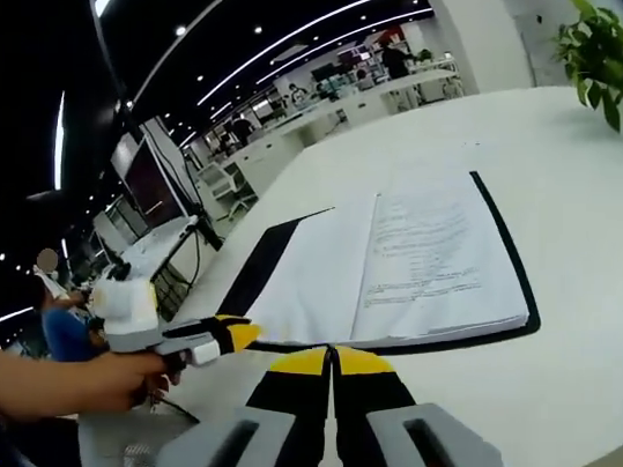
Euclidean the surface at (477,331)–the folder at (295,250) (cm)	34.3
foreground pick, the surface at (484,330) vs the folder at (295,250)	surface at (484,330)
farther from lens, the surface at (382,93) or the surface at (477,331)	surface at (382,93)
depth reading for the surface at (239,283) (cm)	47.1
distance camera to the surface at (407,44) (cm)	437.9
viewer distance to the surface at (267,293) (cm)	39.3
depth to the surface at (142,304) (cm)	19.4
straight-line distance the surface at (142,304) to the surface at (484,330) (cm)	32.8
